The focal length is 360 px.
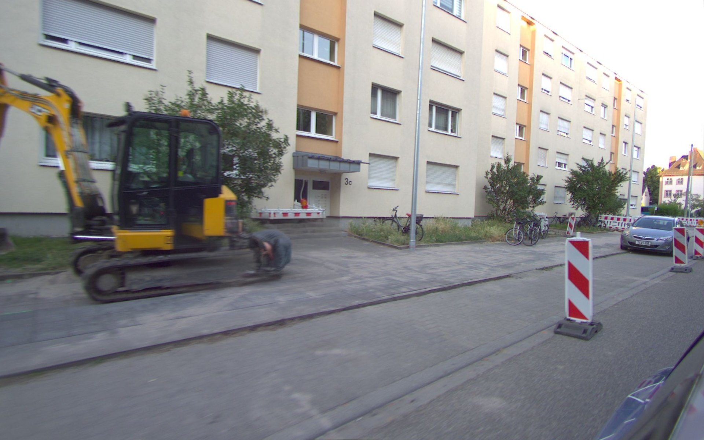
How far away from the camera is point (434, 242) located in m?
12.8

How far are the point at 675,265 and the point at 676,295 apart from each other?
18.2 feet

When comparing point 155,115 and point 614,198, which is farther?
point 614,198

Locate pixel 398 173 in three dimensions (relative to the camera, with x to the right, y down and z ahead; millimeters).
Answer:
(2219, -1764, 15902)

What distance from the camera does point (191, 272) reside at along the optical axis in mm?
5615

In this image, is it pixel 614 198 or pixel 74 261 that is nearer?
pixel 74 261

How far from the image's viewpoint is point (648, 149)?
43.0 metres

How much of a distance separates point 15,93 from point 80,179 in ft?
6.35

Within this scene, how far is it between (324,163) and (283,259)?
6120mm

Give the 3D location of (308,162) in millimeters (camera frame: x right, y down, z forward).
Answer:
(-1286, -1675, 11916)

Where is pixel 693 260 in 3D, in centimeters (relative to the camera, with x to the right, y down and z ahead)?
(1201, 149, 1264)

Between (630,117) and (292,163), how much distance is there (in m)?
43.3

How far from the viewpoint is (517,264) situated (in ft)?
31.4

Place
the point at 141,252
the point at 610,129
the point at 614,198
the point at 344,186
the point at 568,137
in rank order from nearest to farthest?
the point at 141,252 → the point at 344,186 → the point at 614,198 → the point at 568,137 → the point at 610,129

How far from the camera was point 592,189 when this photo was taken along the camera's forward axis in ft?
84.7

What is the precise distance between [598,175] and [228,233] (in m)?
28.7

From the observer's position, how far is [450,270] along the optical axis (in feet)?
27.2

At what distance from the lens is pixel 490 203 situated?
966 inches

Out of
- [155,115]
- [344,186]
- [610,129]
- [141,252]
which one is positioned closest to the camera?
[155,115]

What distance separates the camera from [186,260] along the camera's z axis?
601cm

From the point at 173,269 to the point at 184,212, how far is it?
84cm

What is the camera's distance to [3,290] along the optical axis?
514cm

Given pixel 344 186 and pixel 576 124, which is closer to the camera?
pixel 344 186
